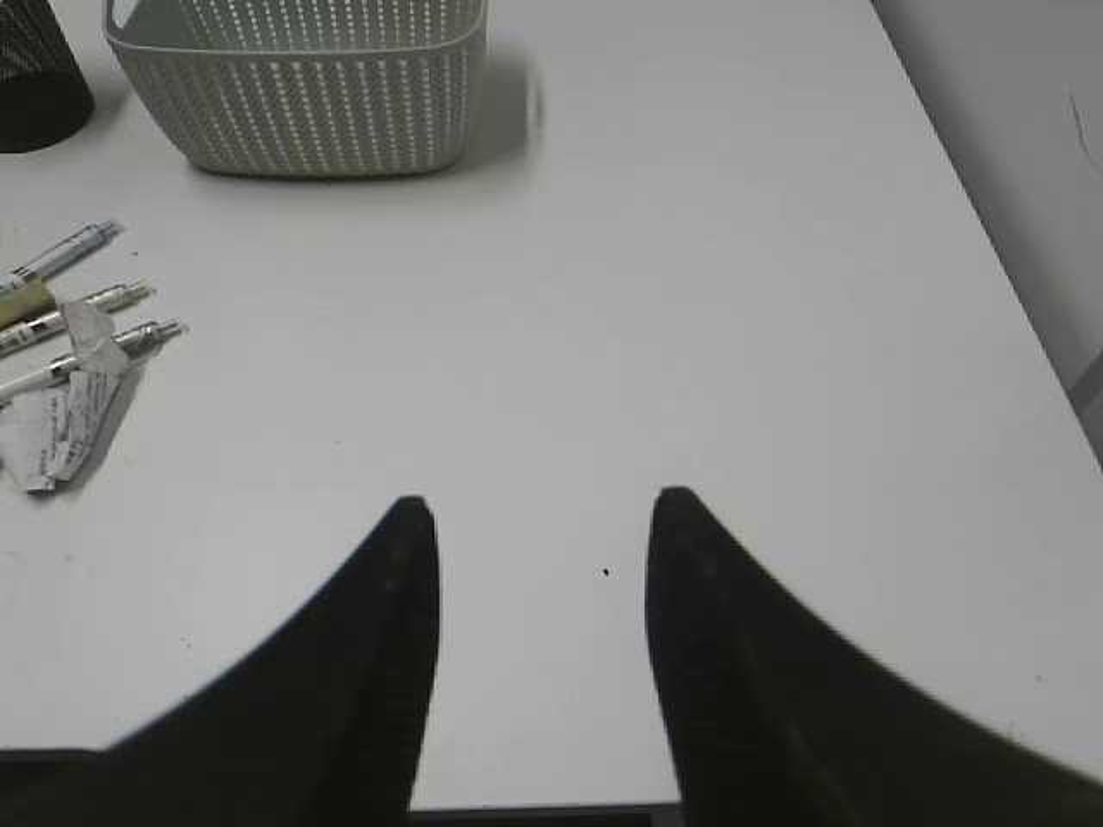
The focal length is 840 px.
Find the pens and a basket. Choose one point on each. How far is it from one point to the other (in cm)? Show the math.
Pens: at (43, 324), depth ~ 43.5 cm
Basket: at (302, 88), depth ~ 45.3 cm
Difference in the image plane ~ 17.9 cm
Depth difference = 45.3 - 43.5 = 1.8 cm
Total distance = sqrt(difference in the image plane**2 + depth difference**2) = sqrt(17.9**2 + 1.8**2) = 18.0 cm
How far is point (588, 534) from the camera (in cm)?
36.9
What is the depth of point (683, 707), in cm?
10.1
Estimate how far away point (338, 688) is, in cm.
7.3
